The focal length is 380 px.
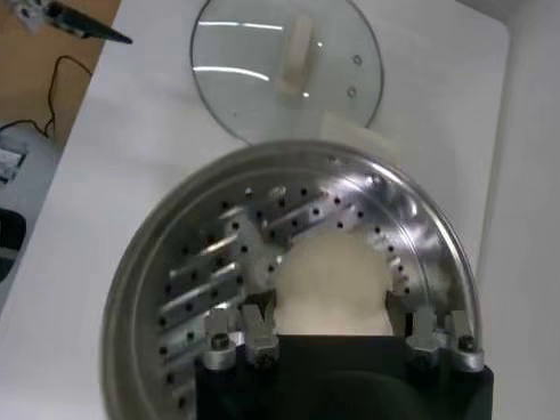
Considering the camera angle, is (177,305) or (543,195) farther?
(543,195)

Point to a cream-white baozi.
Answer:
(330, 283)

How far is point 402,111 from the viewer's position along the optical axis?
57.5 centimetres

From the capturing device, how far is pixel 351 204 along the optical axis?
0.37 m

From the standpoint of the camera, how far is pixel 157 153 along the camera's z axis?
510mm

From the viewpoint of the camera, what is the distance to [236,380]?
0.14m

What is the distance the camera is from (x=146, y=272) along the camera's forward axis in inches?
12.87

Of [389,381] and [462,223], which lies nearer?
[389,381]

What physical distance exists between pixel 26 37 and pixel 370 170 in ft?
4.33

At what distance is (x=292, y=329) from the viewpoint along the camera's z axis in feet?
0.73

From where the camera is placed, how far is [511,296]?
1.598 feet

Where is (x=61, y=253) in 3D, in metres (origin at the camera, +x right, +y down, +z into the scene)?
(-0.259, 0.052, 0.471)

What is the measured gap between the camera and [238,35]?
1.805 feet

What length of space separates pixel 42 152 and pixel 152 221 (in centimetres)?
87.2

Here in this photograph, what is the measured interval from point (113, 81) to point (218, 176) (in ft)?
1.00

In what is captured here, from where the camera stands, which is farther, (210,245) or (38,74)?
(38,74)

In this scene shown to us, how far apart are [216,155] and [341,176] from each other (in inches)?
8.85

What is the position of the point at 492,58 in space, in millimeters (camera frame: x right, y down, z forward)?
(367, -262, 623)
